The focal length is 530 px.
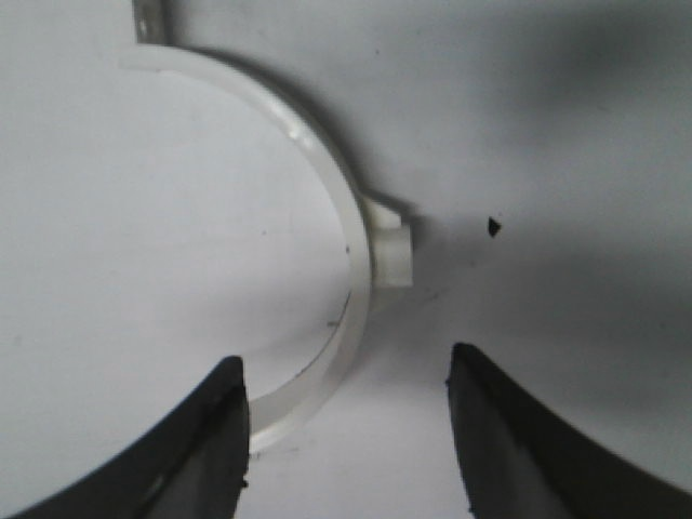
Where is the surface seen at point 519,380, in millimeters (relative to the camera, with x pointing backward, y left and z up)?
(-179, -59, -45)

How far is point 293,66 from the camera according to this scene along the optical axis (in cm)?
15.9

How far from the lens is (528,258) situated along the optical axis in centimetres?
16.9

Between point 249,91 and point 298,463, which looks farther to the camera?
point 298,463

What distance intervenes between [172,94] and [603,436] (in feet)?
0.590

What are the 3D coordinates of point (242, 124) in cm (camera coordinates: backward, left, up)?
(-16.4, 3.1, 3.7)

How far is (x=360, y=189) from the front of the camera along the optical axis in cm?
16.6

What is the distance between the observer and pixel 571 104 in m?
0.157

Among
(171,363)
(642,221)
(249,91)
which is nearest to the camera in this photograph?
(249,91)

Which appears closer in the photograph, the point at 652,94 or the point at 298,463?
the point at 652,94

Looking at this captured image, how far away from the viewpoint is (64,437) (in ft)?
0.642

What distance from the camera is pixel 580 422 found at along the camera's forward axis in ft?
0.595

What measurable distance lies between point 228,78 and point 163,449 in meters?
0.098

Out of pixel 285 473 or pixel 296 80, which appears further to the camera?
pixel 285 473

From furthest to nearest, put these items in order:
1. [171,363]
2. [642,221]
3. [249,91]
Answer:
[171,363]
[642,221]
[249,91]

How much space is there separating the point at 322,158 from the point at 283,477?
11.9 centimetres

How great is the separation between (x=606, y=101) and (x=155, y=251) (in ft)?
0.480

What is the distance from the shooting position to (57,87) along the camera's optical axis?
165mm

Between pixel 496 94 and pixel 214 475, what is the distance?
12.6 centimetres

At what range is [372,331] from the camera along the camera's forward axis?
17.8cm

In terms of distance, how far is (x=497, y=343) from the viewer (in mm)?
176

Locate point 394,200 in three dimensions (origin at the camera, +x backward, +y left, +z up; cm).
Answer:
(-16.7, -1.6, 1.5)

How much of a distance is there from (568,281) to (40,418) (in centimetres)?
18.9
